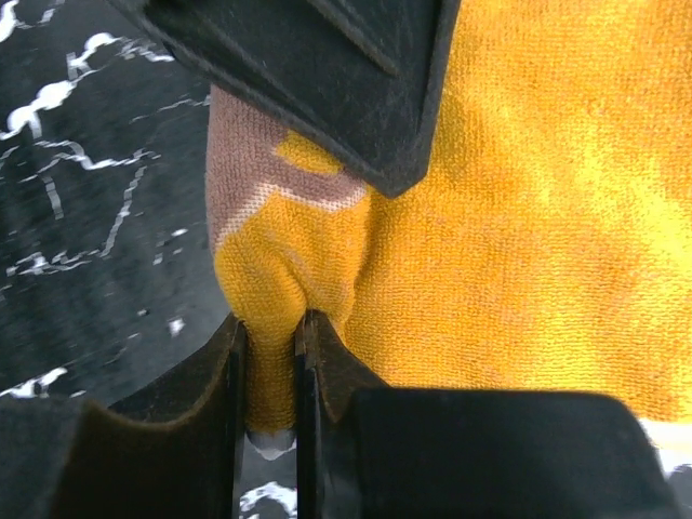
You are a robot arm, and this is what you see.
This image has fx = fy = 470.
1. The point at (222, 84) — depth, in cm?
Maybe 9.2 cm.
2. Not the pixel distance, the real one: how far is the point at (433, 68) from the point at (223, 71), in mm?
I get 44 mm.
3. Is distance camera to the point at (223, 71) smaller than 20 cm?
yep
